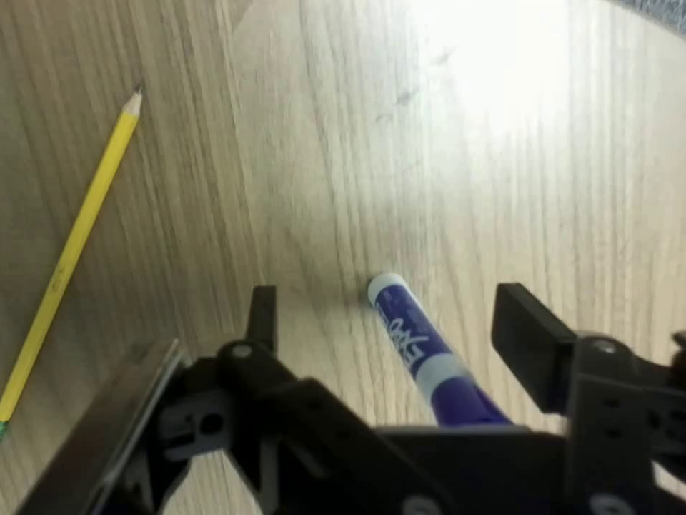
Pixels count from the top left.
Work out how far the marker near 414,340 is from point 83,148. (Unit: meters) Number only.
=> 0.157
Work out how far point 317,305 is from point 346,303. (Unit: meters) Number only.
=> 0.013
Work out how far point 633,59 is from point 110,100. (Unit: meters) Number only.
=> 0.217
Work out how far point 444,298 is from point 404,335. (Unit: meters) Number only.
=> 0.070
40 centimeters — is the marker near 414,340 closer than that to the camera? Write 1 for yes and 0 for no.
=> 1
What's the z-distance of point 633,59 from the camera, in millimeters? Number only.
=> 227
